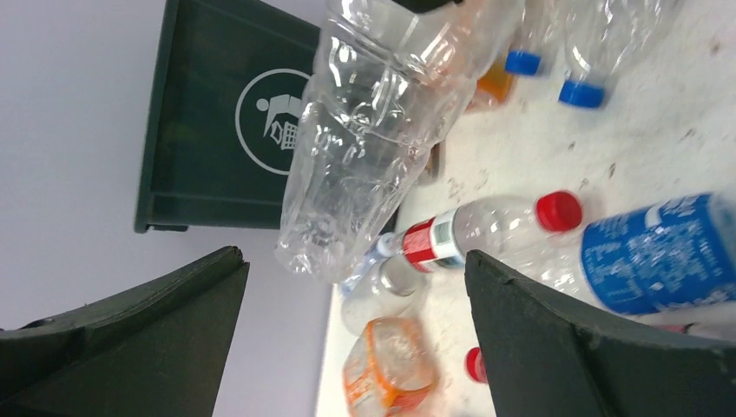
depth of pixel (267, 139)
roughly 18.1in
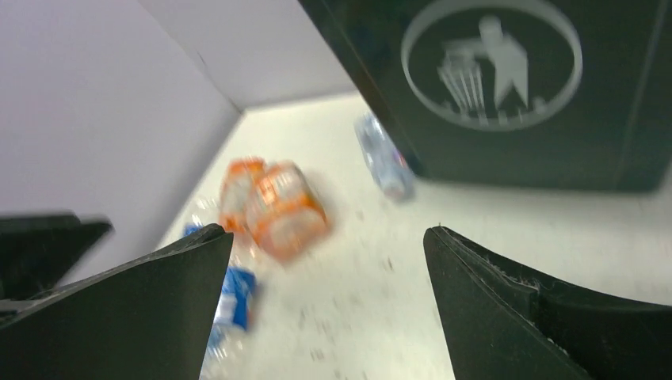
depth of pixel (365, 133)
roughly 22.3in
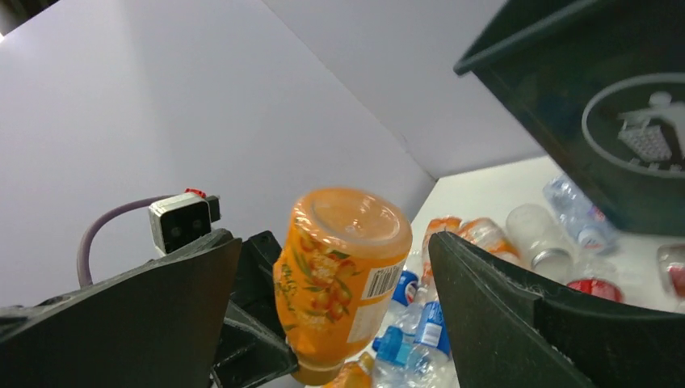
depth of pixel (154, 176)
roughly 29.3in
